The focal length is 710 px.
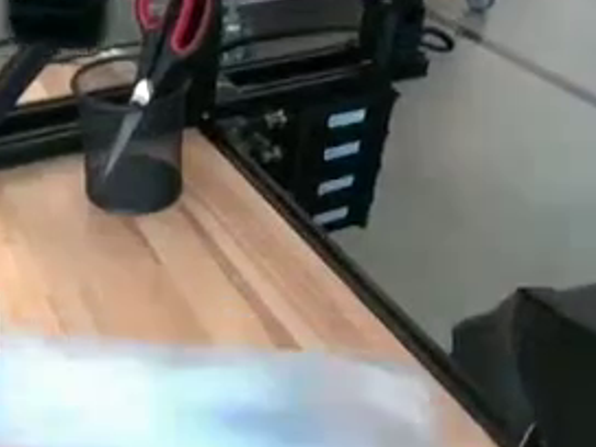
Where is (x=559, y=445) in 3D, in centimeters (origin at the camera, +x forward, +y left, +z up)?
(10.2, -3.4, -3.0)

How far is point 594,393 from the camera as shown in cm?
9.5

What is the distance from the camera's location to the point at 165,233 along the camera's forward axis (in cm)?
57.4

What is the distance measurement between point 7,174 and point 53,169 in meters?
0.04

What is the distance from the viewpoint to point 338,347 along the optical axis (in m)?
0.50

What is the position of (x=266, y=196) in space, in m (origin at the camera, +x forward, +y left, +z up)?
(0.629, 0.030, 0.024)

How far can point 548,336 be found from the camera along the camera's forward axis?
10.4cm

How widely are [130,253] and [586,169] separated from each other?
7.019 feet

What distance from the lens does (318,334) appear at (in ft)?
1.67

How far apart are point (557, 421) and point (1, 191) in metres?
0.57

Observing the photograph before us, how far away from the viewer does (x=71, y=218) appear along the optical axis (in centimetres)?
57.6

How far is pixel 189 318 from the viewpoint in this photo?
0.51 metres

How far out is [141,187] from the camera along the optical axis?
0.58 meters

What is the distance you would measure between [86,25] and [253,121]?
0.47 metres

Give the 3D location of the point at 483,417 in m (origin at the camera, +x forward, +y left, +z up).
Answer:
(0.461, -0.110, -0.118)

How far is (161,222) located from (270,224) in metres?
0.09

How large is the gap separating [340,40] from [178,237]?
0.37 metres

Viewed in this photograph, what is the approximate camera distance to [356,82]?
78.3 cm
